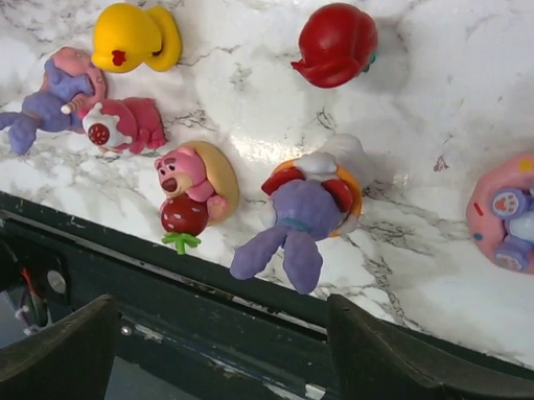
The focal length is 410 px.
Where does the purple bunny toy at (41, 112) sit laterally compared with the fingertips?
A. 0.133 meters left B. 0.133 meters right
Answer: A
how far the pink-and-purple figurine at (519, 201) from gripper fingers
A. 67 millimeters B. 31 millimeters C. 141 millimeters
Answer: C
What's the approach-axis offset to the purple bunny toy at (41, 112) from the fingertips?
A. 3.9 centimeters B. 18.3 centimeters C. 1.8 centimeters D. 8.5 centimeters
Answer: B
